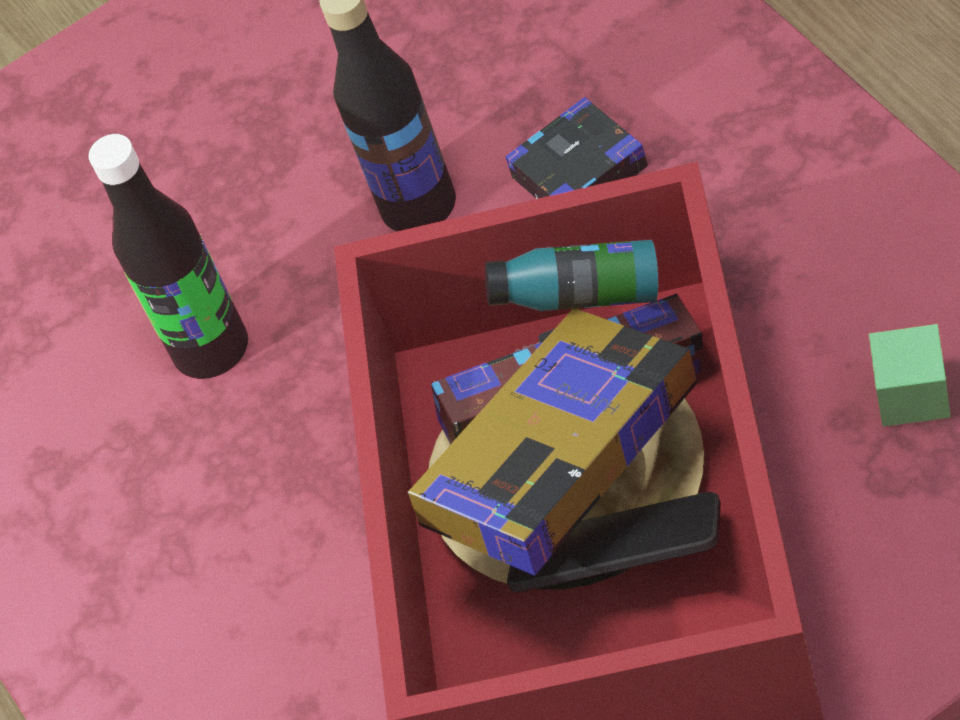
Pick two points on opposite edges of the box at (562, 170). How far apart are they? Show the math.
Physical size ≈ 8.4 cm
Edges: (531, 194), (621, 127)
Apparent size = √((621 - 531)² + (194 - 127)²) = 112 px
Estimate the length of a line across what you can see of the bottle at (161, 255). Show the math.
Physical size ≈ 5.8 cm
Edges: (126, 273), (200, 237)
Apparent size = √((200 - 126)² + (273 - 237)²) = 82 px
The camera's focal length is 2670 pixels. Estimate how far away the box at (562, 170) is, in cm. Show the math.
Depth = focal length · physical size / apparent size = 2670 · 8.4 / 112 = 200.2 cm
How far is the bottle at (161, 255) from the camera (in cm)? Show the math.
Depth = focal length · physical size / apparent size = 2670 · 5.8 / 82 = 188.9 cm
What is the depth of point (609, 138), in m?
1.992
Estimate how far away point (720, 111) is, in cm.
202.0
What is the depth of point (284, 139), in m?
2.099
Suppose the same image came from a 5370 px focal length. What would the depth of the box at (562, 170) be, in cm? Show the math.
Depth = focal length · physical size / apparent size = 5370 · 8.4 / 112 = 402.8 cm
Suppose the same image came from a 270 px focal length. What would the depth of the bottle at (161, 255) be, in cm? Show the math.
Depth = focal length · physical size / apparent size = 270 · 5.8 / 82 = 19.1 cm
